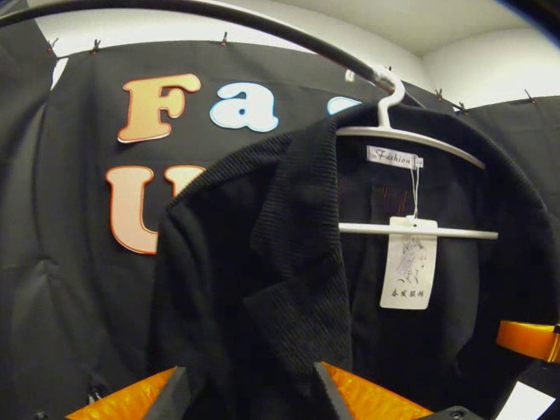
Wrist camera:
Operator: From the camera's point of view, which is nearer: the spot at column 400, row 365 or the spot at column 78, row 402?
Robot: Going with the spot at column 400, row 365.
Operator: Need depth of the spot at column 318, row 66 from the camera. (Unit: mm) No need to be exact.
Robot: It's 1033 millimeters away.
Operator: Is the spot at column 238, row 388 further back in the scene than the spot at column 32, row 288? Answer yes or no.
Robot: No.
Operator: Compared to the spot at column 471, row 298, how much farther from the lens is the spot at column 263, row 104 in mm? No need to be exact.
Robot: The spot at column 263, row 104 is farther by 709 millimeters.
